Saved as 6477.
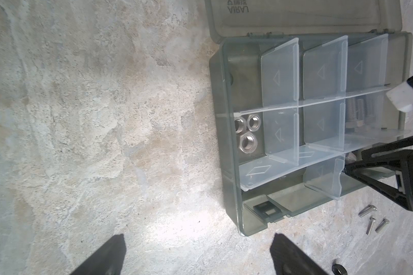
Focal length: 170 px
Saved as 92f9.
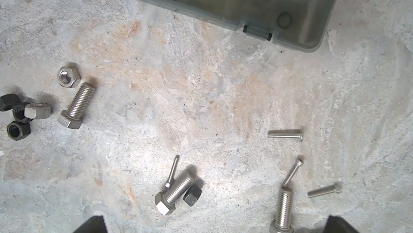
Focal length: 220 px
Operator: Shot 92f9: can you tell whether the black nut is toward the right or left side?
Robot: Left.
